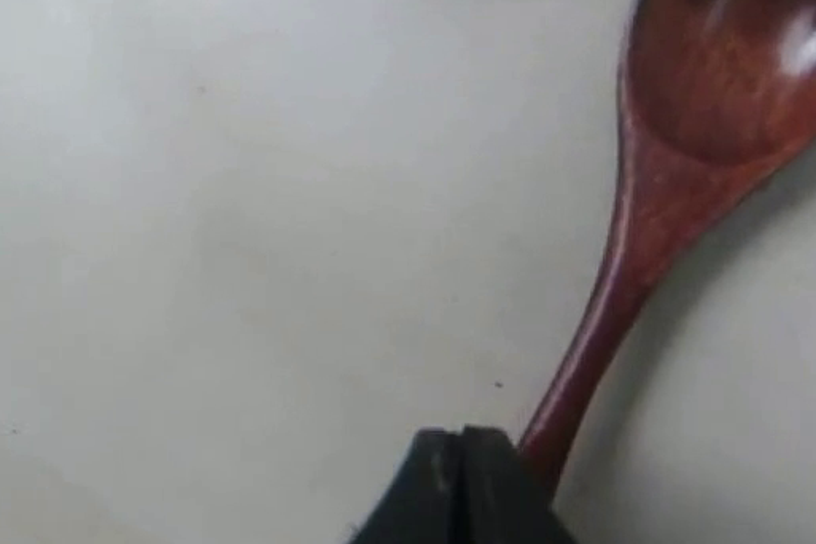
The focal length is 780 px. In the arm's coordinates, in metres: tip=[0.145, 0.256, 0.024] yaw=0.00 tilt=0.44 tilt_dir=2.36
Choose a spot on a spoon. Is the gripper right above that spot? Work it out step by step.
Spoon: pixel (761, 23)
Where the gripper would land: (514, 433)
Gap right in the image ≈ 0.042 m
Gap up in the image ≈ 0.073 m
Image right, in the arm's axes = (cos(yaw), sin(yaw)) = (cos(0.00), sin(0.00)) = (1.000, 0.000)
Image up, in the arm's axes = (-sin(yaw), cos(yaw)) = (0.000, 1.000)
Move = gap right · image right + gap up · image up = 0.042 · (1.000, 0.000) + 0.073 · (0.000, 1.000) = (0.042, 0.073) m
Goal = tip + move = (0.145, 0.256) + (0.042, 0.073) = (0.187, 0.329) m
Distance to move = √(0.042² + 0.073²) = 0.084 m
Lined up (within 0.02 m)? 0.084 ≥ 0.02, so no
